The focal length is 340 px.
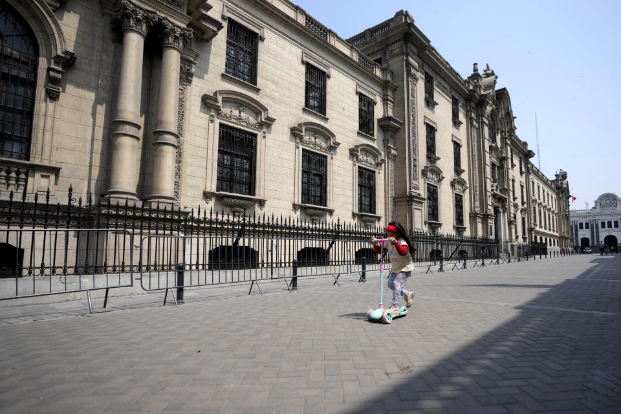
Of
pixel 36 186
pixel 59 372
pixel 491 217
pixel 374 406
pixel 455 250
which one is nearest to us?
pixel 374 406

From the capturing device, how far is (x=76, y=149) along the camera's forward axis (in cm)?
939

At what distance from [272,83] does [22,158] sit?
30.2 ft

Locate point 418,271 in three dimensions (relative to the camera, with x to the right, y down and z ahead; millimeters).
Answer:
(5001, 2971, 15906)

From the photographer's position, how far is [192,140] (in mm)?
11766

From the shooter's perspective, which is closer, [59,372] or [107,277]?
[59,372]

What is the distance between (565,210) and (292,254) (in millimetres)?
71810

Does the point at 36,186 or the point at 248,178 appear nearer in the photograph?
the point at 36,186

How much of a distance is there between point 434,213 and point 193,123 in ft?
57.4

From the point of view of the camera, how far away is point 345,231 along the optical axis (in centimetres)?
1505

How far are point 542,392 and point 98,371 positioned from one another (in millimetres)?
3709

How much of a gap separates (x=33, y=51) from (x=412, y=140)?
18.0 m

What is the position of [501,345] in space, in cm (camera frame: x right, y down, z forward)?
(215, 156, 389)

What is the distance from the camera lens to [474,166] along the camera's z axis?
1160 inches

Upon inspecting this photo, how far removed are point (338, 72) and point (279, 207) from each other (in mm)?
8589

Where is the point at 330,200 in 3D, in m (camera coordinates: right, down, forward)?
(0.94, -0.29, 16.44)

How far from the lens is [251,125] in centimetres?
1359

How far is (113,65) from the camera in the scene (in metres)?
10.2

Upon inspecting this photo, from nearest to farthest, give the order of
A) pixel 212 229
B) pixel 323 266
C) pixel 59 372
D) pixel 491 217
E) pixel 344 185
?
pixel 59 372, pixel 212 229, pixel 323 266, pixel 344 185, pixel 491 217

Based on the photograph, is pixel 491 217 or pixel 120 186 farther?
pixel 491 217

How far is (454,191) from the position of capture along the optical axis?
26.5m

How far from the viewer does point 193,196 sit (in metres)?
11.6

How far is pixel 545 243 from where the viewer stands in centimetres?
5119
